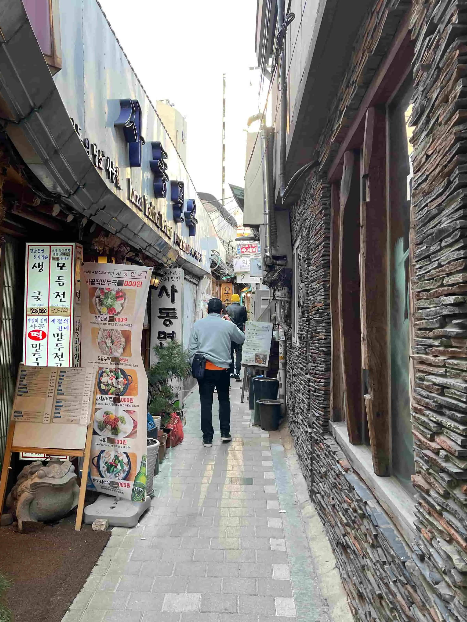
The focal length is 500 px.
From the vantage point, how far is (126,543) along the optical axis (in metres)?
4.37

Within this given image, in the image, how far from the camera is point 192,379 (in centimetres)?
1239

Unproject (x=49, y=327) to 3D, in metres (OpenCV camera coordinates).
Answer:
(-1.65, 0.14, 4.44)

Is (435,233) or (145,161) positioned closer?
(435,233)

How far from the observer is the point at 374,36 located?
2.73m

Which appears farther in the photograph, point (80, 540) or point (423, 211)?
point (80, 540)

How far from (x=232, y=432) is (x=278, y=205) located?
3927 millimetres

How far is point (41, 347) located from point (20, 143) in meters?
2.03

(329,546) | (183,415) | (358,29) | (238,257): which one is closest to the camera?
(358,29)

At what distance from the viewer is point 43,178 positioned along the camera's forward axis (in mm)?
3475

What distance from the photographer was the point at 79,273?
4588mm

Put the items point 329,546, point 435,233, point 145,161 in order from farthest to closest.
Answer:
point 145,161 → point 329,546 → point 435,233

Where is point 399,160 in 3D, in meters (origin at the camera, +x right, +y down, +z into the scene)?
(0.96, -0.87, 2.92)

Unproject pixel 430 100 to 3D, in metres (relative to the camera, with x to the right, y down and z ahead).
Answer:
(0.74, -0.79, 1.89)

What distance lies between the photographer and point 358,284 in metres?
3.99

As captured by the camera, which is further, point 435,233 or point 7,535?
point 7,535

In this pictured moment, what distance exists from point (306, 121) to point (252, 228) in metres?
7.44

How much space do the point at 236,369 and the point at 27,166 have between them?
12.1 metres

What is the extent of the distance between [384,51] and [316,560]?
3695 mm

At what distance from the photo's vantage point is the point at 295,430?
7.14m

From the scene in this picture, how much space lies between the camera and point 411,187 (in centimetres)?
218

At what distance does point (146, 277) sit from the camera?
498 centimetres

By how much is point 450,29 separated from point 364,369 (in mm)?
2133
